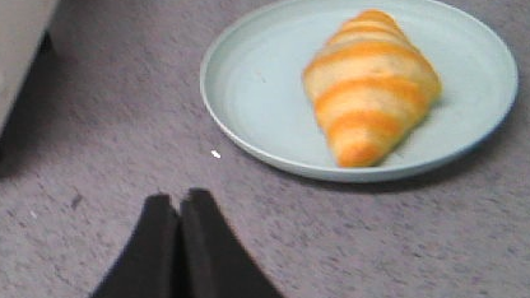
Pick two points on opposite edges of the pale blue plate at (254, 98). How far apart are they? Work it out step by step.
True span ≈ 19.7 cm
Opposite edges: (200, 85), (517, 85)
Span in the image = 517 − 200 = 317 px
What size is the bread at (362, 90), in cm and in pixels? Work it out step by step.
True span ≈ 7.7 cm
Opposite edges: (319, 126), (415, 48)
Span in the image = √((415 − 319)² + (126 − 48)²) = 124 px
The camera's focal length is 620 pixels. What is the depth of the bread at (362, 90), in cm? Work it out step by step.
Distance = focal length × true span ÷ span in the image = 620 × 7.7 ÷ 124 = 38.5 cm
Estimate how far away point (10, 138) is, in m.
0.466
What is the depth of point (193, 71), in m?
0.496
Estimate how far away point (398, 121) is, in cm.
37.1
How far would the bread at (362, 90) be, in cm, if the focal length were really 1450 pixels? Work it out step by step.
Distance = focal length × true span ÷ span in the image = 1450 × 7.7 ÷ 124 = 90.0 cm
